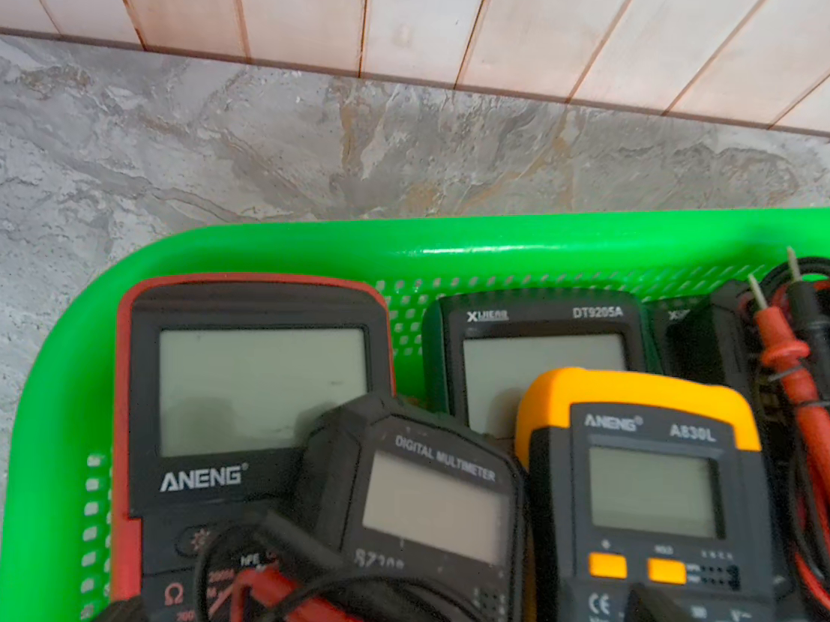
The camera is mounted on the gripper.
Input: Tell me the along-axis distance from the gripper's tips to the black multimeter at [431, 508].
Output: ~0.037 m
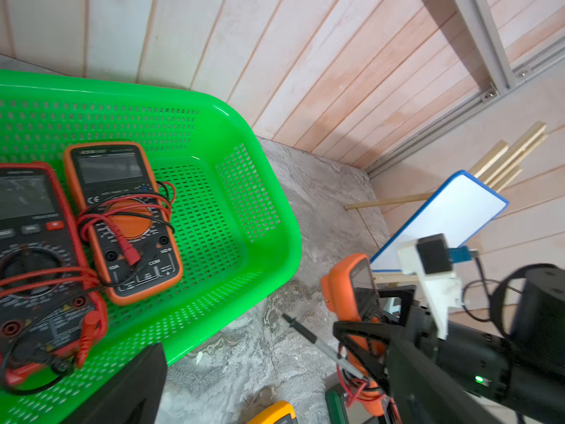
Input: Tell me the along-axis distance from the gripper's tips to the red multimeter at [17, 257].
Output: ~0.092 m
